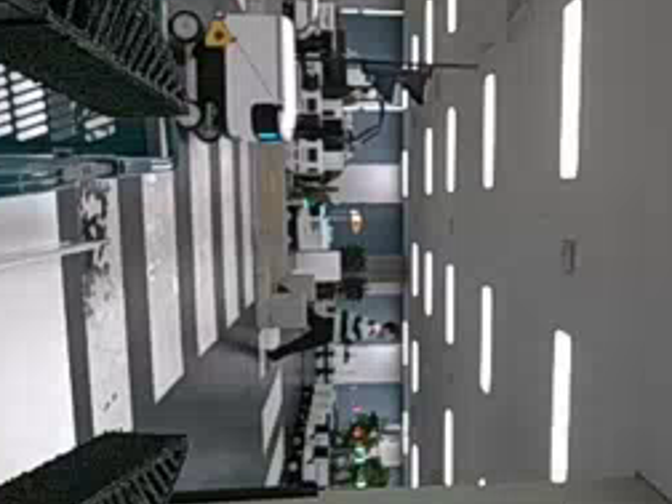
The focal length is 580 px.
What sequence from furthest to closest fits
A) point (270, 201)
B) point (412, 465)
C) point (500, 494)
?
point (412, 465), point (270, 201), point (500, 494)

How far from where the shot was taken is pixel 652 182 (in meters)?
2.975

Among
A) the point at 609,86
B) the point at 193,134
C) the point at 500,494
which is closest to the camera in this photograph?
the point at 500,494

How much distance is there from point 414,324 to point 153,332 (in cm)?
812.0

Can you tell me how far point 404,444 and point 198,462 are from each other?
8005mm

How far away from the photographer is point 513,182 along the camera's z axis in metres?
5.563

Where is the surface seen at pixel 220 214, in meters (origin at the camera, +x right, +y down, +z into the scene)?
(-0.931, -0.302, 4.888)

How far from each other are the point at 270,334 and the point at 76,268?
218.77 inches

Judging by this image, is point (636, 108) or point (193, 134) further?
point (193, 134)

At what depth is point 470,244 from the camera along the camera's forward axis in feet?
24.444

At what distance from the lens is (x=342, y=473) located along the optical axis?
32.435ft

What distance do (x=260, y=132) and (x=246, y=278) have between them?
257.2cm

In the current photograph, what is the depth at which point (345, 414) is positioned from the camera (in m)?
11.927

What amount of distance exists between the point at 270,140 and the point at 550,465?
130.32 inches

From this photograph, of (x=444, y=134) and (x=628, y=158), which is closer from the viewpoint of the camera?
(x=628, y=158)

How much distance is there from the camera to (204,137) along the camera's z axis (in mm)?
4020

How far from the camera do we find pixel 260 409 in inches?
263.80

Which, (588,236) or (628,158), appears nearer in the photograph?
(628,158)

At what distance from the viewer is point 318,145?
915.4 cm

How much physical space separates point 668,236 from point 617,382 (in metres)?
1.036

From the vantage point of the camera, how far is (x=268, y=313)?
6.711 metres

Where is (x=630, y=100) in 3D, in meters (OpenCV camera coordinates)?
(1.722, -0.894, 3.235)

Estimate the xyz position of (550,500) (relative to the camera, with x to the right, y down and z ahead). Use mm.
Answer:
(1125, 1304, 2873)
